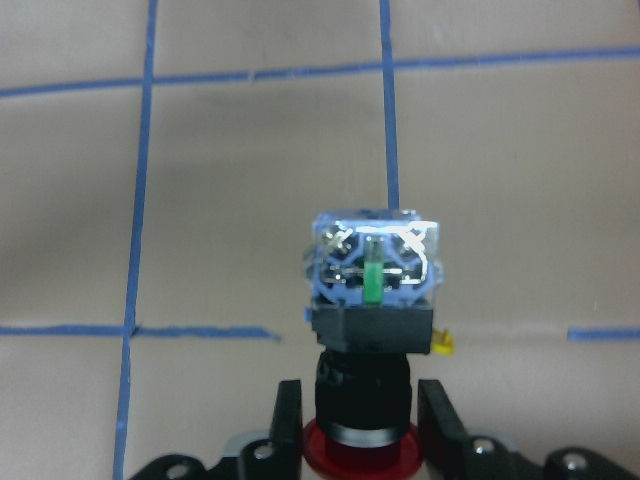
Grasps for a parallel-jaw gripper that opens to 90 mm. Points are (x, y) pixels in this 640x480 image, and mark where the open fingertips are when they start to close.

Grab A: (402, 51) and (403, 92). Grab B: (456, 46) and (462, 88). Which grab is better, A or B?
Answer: B

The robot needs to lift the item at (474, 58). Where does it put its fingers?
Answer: [[452, 54], [454, 79]]

